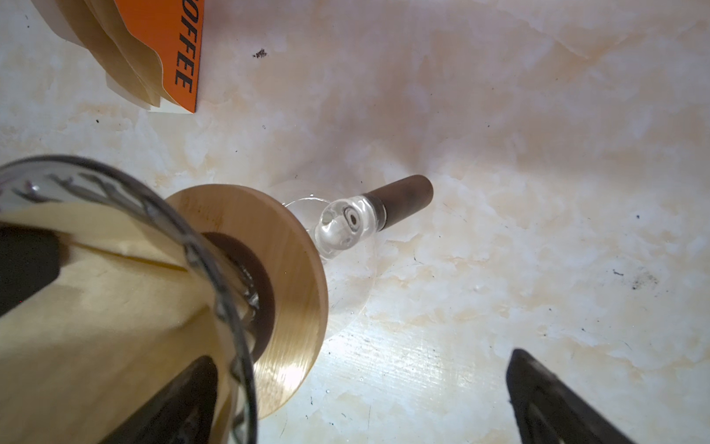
**Question:** From the camera, how far is the orange COFFEE tag at (157,27)?
a: 0.420m b: 0.208m c: 0.103m
**Answer:** b

**Question:** Report the depth value at the spot at pixel (152,45).
a: 0.777m b: 0.107m c: 0.208m d: 0.402m
**Answer:** c

**Question:** Tell which is farther away: the spot at pixel (518,250) or the spot at pixel (247,95).
a: the spot at pixel (518,250) b: the spot at pixel (247,95)
**Answer:** b

**Question:** How far from the camera would you say the spot at pixel (42,104) is?
a: 0.303m b: 0.509m c: 0.856m
**Answer:** a

